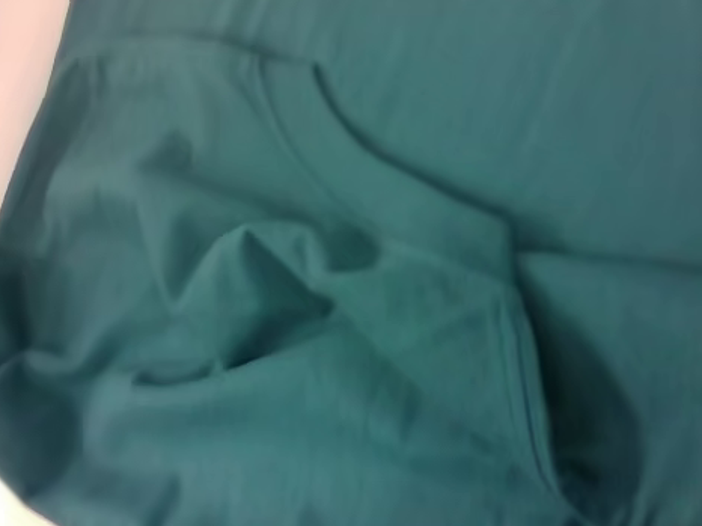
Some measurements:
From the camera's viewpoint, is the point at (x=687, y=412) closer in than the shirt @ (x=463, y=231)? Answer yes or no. yes
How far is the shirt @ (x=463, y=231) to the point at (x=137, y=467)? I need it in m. approx. 0.194 m
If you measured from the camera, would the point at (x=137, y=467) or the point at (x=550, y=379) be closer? the point at (x=550, y=379)
